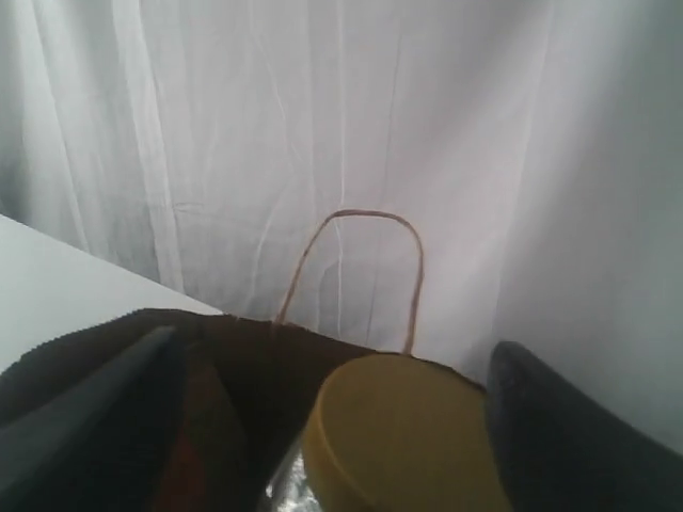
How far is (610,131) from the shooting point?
416mm

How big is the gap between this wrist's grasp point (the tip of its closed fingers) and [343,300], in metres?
0.54

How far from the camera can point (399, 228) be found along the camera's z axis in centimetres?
56.4

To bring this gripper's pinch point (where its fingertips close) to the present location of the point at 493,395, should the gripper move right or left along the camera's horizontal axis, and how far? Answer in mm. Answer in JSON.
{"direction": "right", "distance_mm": 34}

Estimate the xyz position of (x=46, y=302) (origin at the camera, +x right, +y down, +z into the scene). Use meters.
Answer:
(-0.399, 0.095, 0.723)

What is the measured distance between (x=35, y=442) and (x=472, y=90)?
44.5 centimetres

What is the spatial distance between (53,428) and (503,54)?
0.43 meters

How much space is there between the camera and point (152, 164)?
2.460 feet

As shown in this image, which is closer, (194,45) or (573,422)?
(573,422)

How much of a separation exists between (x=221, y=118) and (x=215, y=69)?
5.7cm

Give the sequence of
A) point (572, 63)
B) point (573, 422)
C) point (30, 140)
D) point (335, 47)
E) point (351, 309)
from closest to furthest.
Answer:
point (573, 422) < point (572, 63) < point (335, 47) < point (351, 309) < point (30, 140)

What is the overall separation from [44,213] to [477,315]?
0.81 m

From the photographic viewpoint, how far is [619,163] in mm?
423

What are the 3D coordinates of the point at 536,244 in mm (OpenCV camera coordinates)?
(181, 12, 488)

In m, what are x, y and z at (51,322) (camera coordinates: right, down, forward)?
(-0.372, 0.117, 0.685)

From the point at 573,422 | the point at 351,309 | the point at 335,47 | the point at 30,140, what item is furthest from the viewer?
the point at 30,140

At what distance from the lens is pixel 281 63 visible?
557mm

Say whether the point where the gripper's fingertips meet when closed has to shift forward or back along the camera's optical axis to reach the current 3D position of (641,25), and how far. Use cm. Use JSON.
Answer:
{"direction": "forward", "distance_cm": 25.7}

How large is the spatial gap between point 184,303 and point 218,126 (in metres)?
0.25

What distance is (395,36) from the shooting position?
47.6cm

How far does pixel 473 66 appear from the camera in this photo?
45.0 centimetres

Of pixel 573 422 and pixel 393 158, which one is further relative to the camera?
pixel 393 158

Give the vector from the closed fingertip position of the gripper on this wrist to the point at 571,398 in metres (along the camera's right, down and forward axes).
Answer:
(0.041, -0.003, -0.027)

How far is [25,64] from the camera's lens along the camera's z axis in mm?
807

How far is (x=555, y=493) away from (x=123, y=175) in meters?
0.81

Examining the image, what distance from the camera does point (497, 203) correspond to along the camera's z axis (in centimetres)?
49.0
